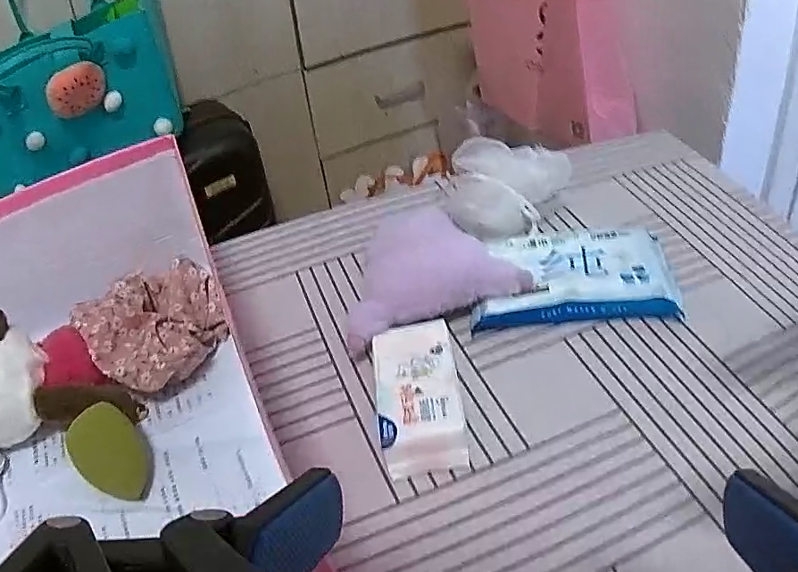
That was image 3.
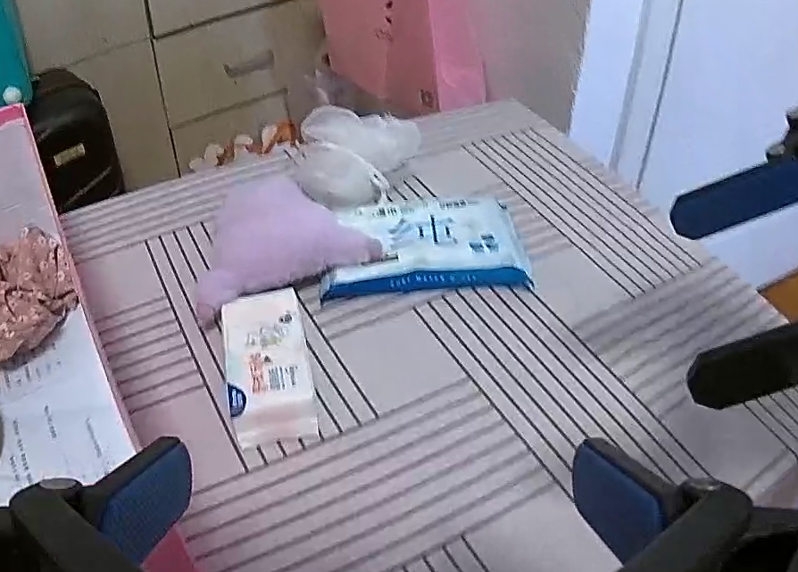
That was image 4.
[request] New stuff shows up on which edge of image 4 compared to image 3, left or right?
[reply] Right.
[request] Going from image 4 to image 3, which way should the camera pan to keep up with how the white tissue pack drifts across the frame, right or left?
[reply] Right.
